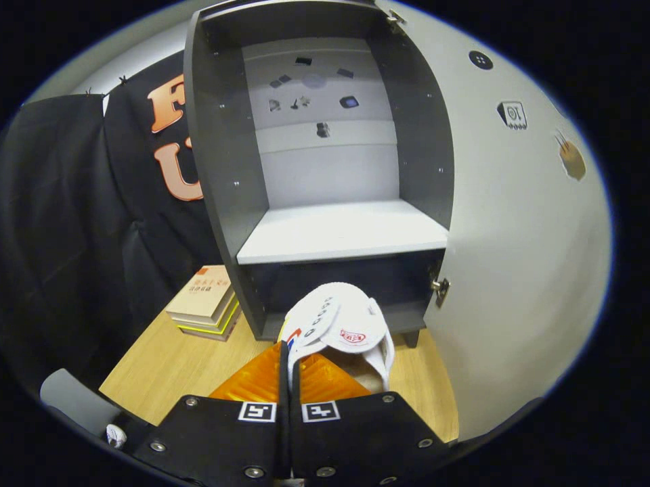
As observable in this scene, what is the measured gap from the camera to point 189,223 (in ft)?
2.485

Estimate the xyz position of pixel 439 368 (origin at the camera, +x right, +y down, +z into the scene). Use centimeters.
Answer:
(26.1, 29.8, 35.7)

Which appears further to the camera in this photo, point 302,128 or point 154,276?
point 154,276

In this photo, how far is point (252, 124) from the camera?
431mm

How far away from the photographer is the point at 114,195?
611 mm

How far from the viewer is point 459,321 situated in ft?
0.856

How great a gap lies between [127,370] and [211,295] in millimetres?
387

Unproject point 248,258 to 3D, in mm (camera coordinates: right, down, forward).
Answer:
(-106, 23, 297)

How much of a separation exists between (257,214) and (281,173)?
0.516 ft

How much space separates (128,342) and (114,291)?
0.303m

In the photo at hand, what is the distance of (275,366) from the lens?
0.340 ft

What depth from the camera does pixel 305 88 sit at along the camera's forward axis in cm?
41.3

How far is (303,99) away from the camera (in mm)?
428

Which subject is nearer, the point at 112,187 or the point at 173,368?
the point at 173,368

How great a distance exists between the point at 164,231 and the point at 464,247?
3.280ft

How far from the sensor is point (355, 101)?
1.426ft

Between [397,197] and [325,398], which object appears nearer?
[325,398]

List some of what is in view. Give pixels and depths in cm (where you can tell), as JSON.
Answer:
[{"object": "desk", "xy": [169, 365], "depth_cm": 37.3}, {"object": "white shoe", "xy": [342, 328]}]
